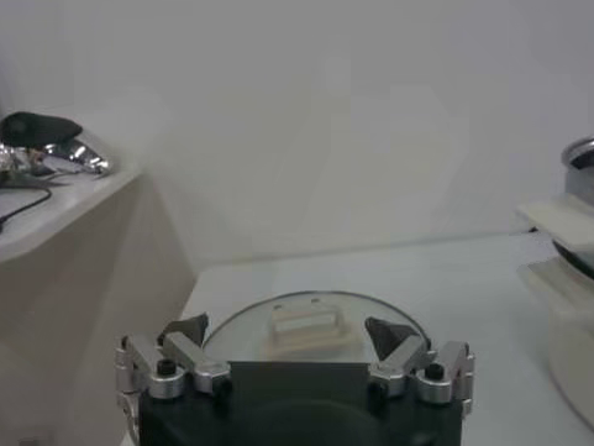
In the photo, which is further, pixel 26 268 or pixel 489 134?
pixel 26 268

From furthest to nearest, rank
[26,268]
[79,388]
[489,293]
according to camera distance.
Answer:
[79,388] → [26,268] → [489,293]

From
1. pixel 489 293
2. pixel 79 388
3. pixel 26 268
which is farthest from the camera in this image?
pixel 79 388

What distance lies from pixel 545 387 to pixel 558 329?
0.203 feet

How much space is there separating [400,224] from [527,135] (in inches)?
9.38

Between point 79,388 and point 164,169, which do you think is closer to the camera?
point 164,169

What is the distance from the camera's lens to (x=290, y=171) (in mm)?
682

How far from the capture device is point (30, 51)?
61.9 centimetres

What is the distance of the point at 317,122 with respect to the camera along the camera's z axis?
655 millimetres

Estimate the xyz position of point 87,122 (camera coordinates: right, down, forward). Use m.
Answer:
(-0.351, -0.167, 0.656)

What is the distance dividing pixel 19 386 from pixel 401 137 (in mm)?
952

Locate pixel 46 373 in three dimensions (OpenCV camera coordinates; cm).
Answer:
(-54.6, 32.8, 84.6)

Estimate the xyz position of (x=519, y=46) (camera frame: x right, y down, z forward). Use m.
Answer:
(0.326, -0.259, 0.612)

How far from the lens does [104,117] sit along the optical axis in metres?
0.65

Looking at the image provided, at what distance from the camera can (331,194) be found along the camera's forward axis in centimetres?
69.6

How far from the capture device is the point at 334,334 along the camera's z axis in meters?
0.46

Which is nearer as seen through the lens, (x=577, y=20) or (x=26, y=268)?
(x=577, y=20)

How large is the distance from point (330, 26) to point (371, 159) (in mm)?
213

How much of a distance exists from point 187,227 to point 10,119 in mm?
317

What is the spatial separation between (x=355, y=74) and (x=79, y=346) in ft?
2.47

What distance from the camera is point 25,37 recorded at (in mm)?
611

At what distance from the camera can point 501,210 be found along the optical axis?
0.70 meters

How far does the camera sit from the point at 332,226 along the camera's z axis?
71.6cm
